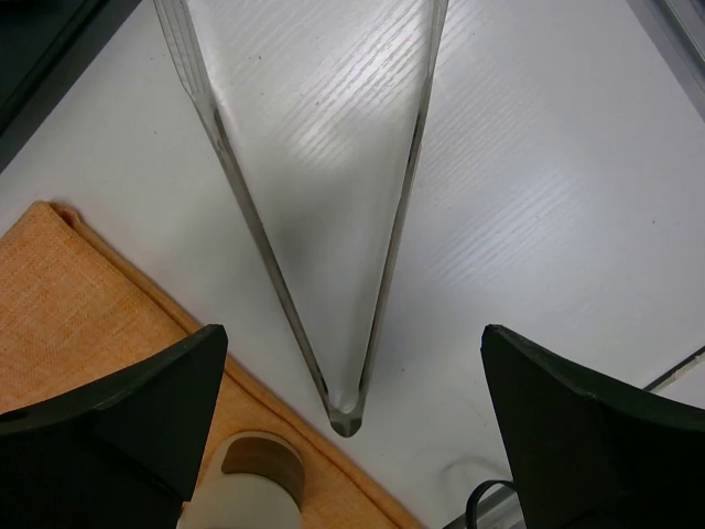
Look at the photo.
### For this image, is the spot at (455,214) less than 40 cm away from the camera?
Yes

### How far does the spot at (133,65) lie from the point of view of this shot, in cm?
22.9 cm or so.

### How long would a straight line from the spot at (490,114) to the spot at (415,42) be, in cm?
Straight line: 5.6 cm.

